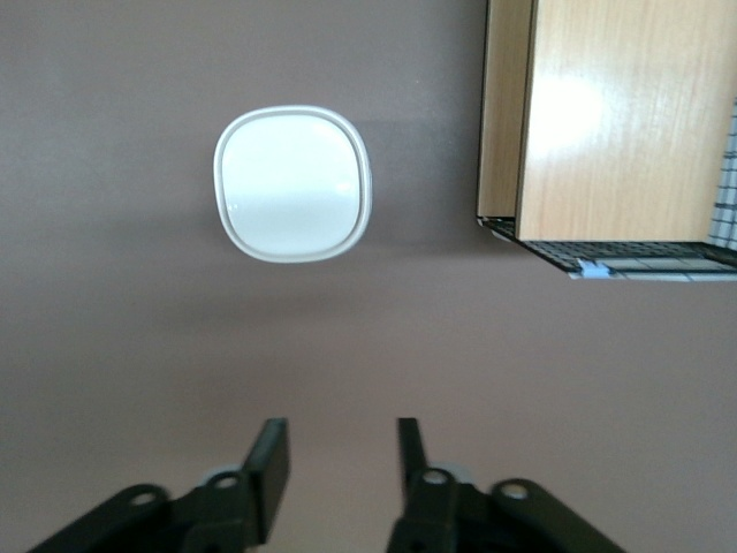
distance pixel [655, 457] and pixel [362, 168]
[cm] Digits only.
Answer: 55.6
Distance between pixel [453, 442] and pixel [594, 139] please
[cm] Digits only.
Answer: 41.5
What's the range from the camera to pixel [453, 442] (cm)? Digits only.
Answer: 58.5
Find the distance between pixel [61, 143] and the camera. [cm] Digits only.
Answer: 48.9
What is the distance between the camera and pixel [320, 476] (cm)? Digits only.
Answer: 60.1
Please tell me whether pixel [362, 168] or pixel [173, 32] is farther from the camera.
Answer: pixel [173, 32]
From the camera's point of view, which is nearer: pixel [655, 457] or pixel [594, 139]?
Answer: pixel [594, 139]
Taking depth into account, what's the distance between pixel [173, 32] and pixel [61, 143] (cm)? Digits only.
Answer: 17.7
